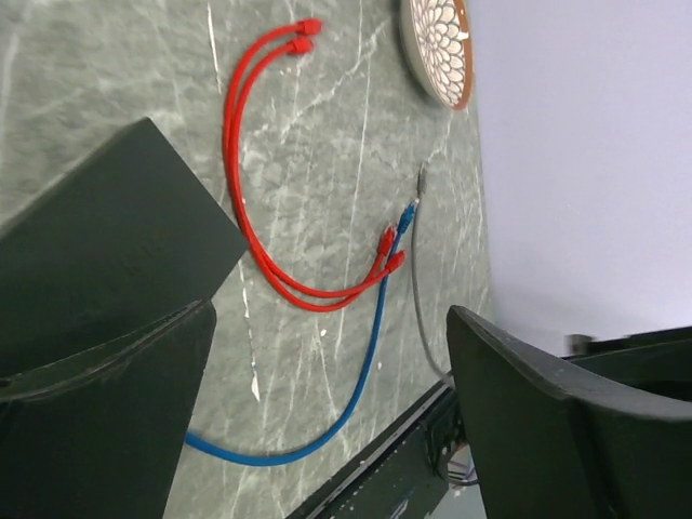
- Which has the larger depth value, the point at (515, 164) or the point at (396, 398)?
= point at (515, 164)
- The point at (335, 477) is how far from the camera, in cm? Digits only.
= 39.4
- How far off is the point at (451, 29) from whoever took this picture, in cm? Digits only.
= 62.0
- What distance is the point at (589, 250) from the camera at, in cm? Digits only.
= 74.0
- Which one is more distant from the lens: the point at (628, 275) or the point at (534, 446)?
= point at (628, 275)
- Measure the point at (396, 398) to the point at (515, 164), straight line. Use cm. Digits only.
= 52.5
